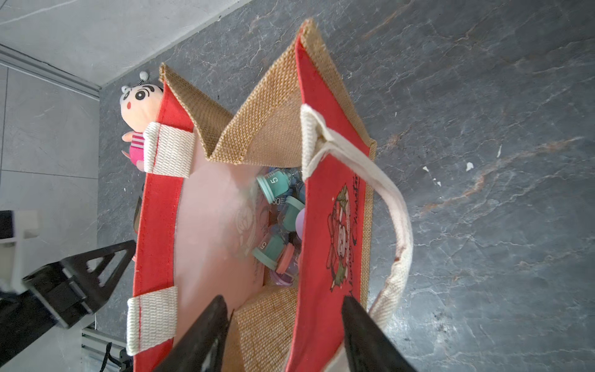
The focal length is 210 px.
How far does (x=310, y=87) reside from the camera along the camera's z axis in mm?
114

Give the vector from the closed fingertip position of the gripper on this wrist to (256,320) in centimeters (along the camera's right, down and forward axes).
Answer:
(-2.8, 5.8, 8.5)

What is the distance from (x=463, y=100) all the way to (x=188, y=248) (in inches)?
14.79

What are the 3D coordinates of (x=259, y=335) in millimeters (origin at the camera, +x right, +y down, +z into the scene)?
(-24, 116, 174)

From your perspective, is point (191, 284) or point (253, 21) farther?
point (253, 21)

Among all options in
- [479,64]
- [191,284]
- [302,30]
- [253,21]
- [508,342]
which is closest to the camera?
[302,30]

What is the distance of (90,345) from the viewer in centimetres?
60.7

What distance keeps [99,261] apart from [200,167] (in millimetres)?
215

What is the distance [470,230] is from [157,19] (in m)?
0.735

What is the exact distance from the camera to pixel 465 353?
0.855 ft

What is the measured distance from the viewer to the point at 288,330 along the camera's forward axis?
0.196 meters

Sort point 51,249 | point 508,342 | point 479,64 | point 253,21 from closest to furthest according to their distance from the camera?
point 508,342
point 479,64
point 253,21
point 51,249

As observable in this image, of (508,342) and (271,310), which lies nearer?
(271,310)

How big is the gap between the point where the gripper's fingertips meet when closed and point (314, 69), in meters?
0.117

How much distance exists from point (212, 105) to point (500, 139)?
341 mm

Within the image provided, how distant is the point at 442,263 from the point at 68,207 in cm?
94.9

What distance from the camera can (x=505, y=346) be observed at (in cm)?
24.6

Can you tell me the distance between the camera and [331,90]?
14.4 centimetres

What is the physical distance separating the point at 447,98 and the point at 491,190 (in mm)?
126

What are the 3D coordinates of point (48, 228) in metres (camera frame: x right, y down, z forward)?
(-0.686, 0.112, 0.595)

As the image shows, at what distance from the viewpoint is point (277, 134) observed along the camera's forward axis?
0.563 ft

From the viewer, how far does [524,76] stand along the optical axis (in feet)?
0.835

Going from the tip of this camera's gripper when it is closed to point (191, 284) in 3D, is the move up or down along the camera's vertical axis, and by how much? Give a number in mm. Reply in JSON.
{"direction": "down", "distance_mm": 34}

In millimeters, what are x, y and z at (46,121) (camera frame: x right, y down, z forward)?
(-718, -179, 619)

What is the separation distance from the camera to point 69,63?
0.619m

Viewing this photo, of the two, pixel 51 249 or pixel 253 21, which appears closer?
pixel 253 21

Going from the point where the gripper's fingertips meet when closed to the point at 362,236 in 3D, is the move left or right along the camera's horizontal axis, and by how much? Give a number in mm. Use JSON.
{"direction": "right", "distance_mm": 109}
